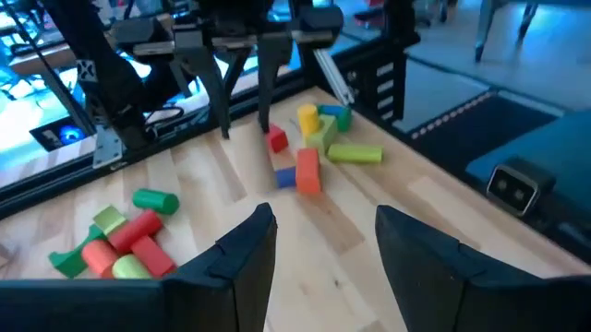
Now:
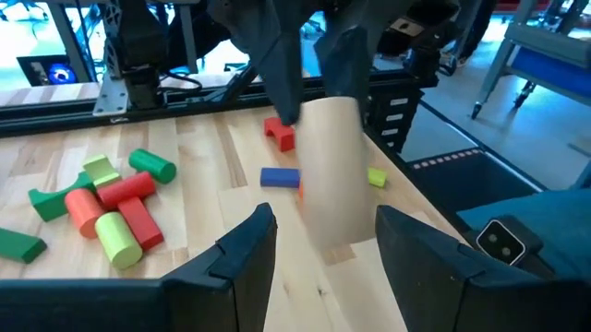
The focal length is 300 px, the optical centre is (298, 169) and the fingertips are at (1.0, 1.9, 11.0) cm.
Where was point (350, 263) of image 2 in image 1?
[361, 246]
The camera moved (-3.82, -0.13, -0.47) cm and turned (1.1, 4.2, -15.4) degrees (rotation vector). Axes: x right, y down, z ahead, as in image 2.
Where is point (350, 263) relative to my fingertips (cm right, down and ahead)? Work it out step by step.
Same point in image 1: (361, 246)
Lens distortion: small
With the camera's turn undone = (361, 246) rotated by (-1.1, -4.2, 15.4) degrees = (316, 262)
Disparity in x = 316 − 350 = -34 px
Pixels from centre = 316 − 298 = 18 px
Depth = (focal length × move right − pixels from centre × move ahead) ÷ disparity = (300 × (-3.82) − 18 × (-0.47)) ÷ (-34) = (-1146 − (-8.46)) ÷ (-34) = -1137.54 ÷ (-34) = 33.5 cm
Right of the camera = (x − centre x) × depth ÷ focal length = (350 − 298) × 33.5 ÷ 300 = 5.8 cm
Down from the camera = (y − centre y) × depth ÷ focal length = (263 − 169) × 33.5 ÷ 300 = 10.5 cm
Offset = (right, down, depth) − fingertips = (5.8, 10.5, 33.5) − (1.0, 1.9, 11.0) = (4.8, 8.6, 22.5) cm
If I closed now, would that point be between the fingertips? no
